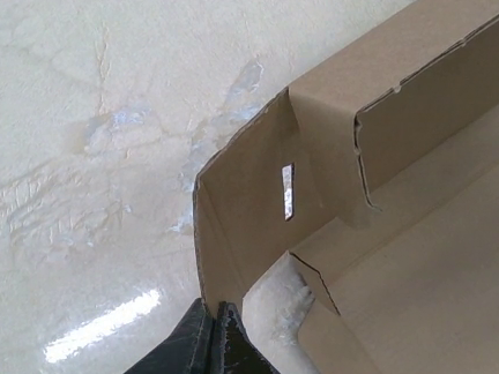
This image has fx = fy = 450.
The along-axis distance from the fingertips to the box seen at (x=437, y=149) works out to 12.7 cm.
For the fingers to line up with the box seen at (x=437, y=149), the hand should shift 12.1 cm to the right.
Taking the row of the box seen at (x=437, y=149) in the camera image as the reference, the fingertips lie below it.
